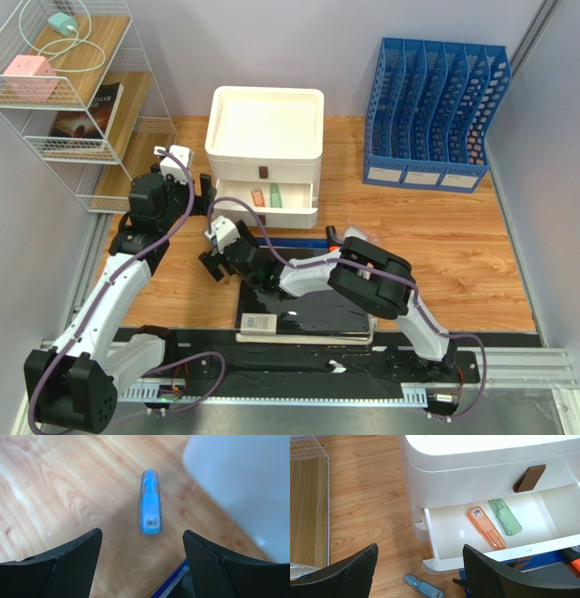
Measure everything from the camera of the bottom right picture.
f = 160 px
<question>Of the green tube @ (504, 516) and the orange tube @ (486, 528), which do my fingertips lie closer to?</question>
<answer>orange tube</answer>
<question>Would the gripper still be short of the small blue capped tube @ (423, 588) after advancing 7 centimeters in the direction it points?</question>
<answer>No.</answer>
